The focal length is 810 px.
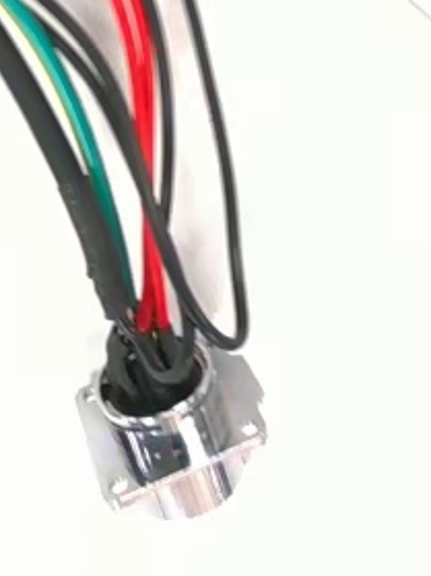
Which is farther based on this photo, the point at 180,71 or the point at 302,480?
the point at 302,480

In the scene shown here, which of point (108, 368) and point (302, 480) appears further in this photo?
point (302, 480)

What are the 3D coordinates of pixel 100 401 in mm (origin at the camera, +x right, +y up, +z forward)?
(-21, -20, 152)

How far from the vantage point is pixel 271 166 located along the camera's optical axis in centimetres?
15.7

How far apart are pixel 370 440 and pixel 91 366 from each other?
0.203 ft

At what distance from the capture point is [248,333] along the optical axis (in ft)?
0.543

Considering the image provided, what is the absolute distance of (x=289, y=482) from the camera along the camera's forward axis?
17.6 centimetres

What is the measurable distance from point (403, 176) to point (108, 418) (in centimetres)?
7.4

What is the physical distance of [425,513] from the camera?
18.3 cm

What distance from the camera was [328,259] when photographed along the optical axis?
0.163 meters

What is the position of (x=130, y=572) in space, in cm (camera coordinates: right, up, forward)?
(-1.7, -6.0, 17.7)

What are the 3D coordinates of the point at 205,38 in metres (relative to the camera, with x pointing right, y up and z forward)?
(-0.002, 0.046, 0.147)

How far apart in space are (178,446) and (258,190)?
0.051 m

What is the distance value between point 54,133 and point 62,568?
3.65 inches

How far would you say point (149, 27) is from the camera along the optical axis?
0.450 ft

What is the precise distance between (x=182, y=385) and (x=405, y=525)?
71 mm

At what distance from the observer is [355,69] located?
153mm

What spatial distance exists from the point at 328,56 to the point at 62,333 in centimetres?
7.4

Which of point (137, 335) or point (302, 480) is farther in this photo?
point (302, 480)

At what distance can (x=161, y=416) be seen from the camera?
14.5 cm

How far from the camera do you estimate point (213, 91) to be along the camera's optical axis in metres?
0.150
